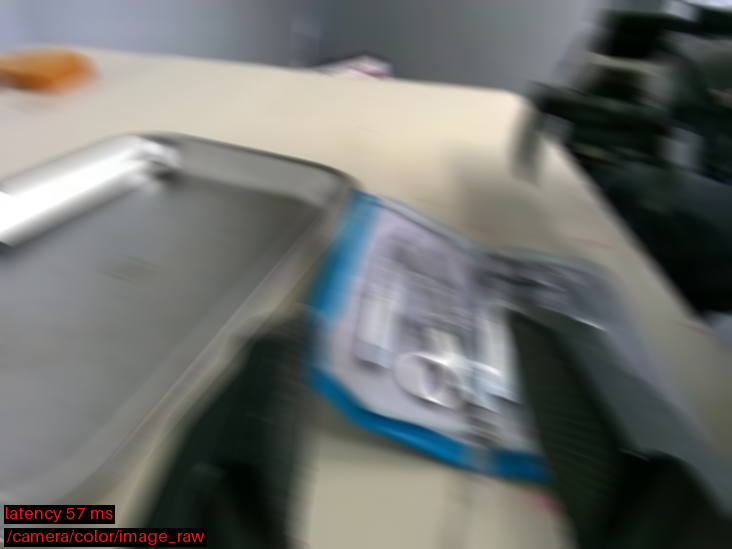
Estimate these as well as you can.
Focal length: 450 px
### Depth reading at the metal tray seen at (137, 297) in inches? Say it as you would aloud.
Ten inches.

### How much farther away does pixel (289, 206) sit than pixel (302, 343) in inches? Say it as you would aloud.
Eleven inches.

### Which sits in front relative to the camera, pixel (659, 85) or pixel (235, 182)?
Pixel (659, 85).

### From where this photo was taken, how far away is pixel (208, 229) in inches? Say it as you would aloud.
Thirteen inches.

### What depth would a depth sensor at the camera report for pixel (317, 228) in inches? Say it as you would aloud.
Eleven inches.

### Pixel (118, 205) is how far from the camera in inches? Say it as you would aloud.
Fourteen inches.

